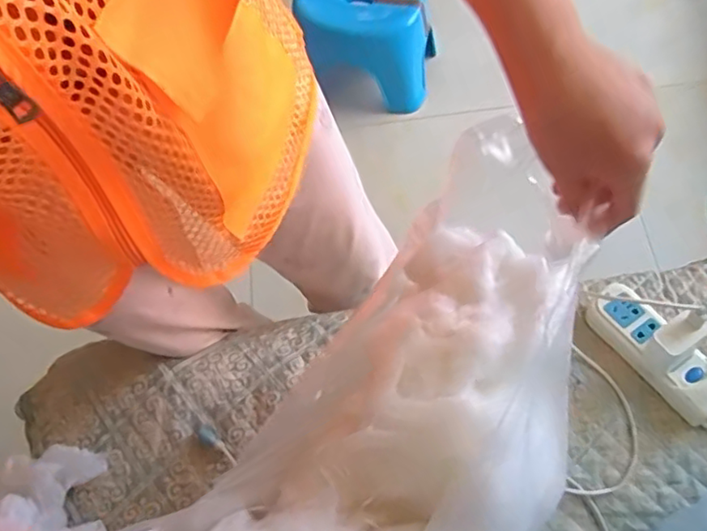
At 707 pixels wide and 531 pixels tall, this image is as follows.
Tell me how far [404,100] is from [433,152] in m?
0.135

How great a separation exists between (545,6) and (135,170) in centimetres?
23.5

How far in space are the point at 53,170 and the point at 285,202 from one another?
20.9 cm

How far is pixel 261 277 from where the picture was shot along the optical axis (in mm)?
1296

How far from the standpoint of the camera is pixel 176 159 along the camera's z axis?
1.126 ft

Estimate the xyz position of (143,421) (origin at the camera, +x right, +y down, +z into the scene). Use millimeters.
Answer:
(-226, 170, 656)

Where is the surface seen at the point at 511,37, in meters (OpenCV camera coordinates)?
(0.085, -0.121, 0.326)

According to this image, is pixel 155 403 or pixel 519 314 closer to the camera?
pixel 519 314

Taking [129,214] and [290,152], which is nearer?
[129,214]

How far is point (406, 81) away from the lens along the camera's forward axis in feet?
4.384

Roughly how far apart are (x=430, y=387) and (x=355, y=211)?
0.305m

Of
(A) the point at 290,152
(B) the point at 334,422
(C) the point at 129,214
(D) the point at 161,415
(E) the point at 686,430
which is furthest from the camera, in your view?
(D) the point at 161,415

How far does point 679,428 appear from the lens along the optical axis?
581 millimetres

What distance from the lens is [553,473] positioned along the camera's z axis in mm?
422

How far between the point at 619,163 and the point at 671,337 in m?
0.297

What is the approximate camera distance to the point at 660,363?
588mm

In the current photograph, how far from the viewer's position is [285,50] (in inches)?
19.93

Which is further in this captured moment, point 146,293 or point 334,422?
point 146,293

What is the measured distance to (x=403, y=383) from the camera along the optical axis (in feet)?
1.301

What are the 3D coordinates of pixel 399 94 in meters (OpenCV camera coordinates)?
(0.106, -0.372, 1.356)

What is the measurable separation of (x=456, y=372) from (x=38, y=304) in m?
0.299

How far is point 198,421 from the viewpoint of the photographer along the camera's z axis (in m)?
0.645

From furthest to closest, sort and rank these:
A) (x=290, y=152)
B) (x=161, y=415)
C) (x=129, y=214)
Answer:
(x=161, y=415), (x=290, y=152), (x=129, y=214)
